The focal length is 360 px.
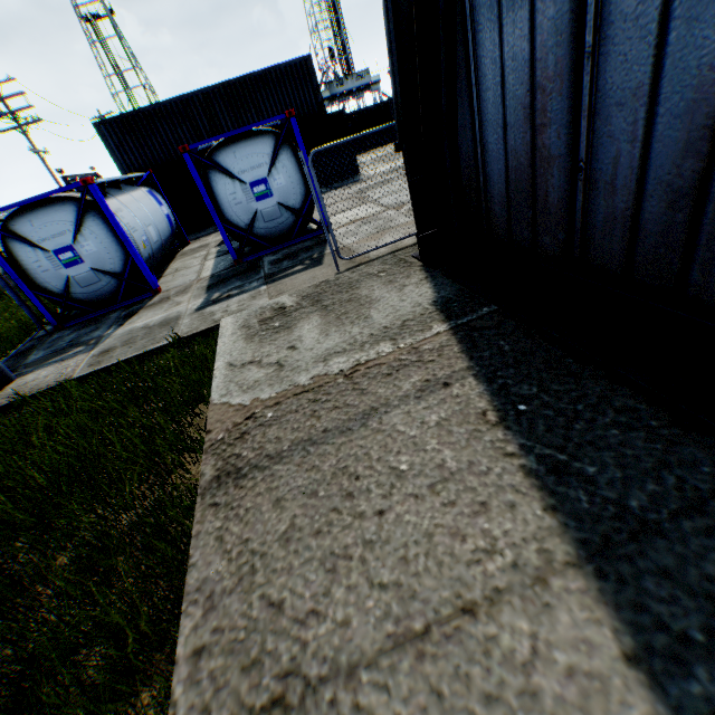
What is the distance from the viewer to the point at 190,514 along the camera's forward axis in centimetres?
290

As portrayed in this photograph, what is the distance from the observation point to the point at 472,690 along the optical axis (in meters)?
1.39

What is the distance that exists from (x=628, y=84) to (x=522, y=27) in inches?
40.1

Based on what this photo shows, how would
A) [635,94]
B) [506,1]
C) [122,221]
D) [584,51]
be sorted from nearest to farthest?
[635,94], [584,51], [506,1], [122,221]

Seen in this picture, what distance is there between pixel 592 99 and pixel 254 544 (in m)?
3.50

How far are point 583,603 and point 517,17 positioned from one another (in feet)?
11.9

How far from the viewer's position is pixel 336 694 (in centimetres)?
150

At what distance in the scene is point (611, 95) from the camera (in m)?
2.16

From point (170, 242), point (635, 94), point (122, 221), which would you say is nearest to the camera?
point (635, 94)

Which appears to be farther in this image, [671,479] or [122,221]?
[122,221]

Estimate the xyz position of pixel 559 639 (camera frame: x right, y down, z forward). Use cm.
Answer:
(82, 114, 145)

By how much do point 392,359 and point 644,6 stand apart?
2644 mm

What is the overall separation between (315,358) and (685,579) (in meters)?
3.07

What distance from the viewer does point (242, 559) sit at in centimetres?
212

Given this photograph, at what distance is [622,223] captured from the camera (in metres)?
2.41

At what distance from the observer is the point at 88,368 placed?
22.3 feet

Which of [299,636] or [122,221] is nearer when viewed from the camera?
[299,636]

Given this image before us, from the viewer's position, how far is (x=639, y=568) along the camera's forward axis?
156 cm

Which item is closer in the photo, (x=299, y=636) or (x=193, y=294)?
(x=299, y=636)

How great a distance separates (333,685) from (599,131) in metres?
3.41

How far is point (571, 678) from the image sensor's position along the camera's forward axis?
135 centimetres

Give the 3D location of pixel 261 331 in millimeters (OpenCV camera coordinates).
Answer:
(-1264, -347, 4730)

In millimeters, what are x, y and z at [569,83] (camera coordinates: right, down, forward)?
(1412, -1830, 2385)
